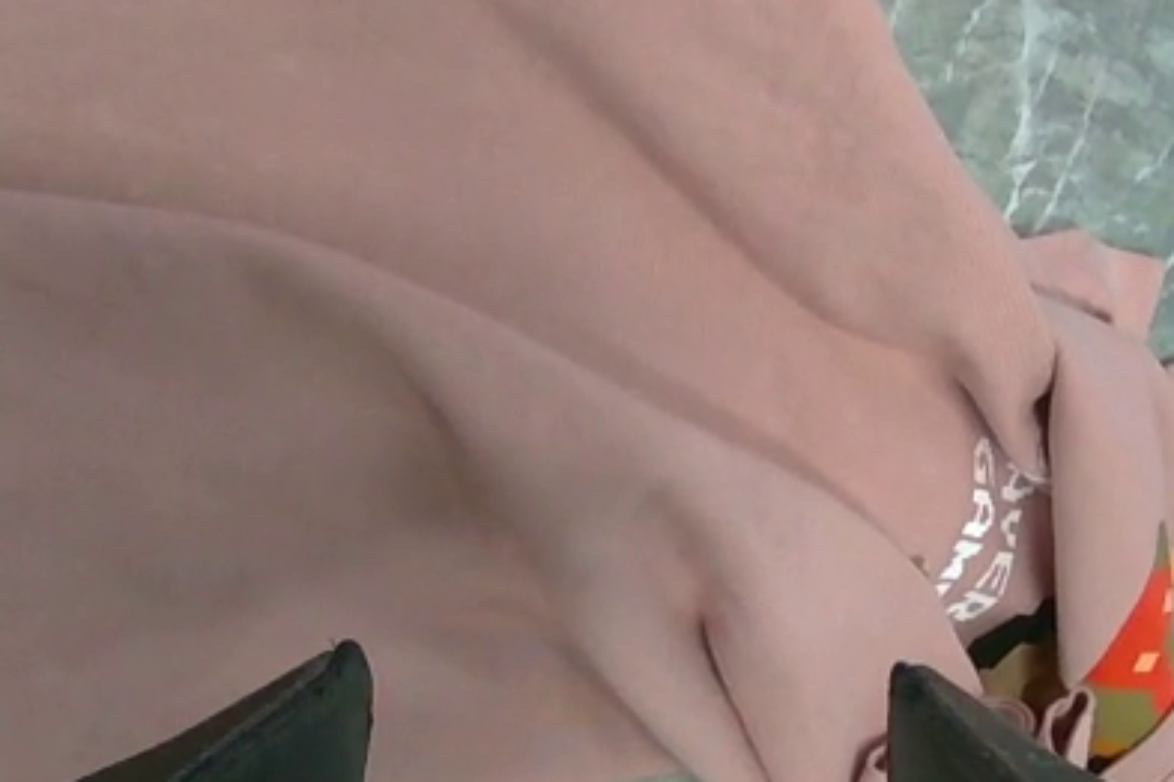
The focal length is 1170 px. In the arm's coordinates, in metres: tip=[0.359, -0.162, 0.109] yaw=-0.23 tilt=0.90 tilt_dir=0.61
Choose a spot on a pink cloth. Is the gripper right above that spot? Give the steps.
Pink cloth: pixel (446, 246)
Spot straight below the gripper: (314, 536)
Gap right in the image ~ 0.029 m
Gap up in the image ~ 0.053 m
Image right, in the arm's axes = (cos(yaw), sin(yaw)) = (cos(-0.23), sin(-0.23)) = (0.974, -0.228)
Image up, in the arm's axes = (-sin(yaw), cos(yaw)) = (0.228, 0.974)
Move = gap right * image right + gap up * image up = 0.029 * (0.974, -0.228) + 0.053 * (0.228, 0.974) = (0.040, 0.045) m
Goal = tip + move = (0.359, -0.162) + (0.040, 0.045) = (0.399, -0.117) m
Length of the move = sqrt(0.040**2 + 0.045**2) = 0.060 m
Lined up (within 0.02 m)? 0.060 >= 0.02, so no
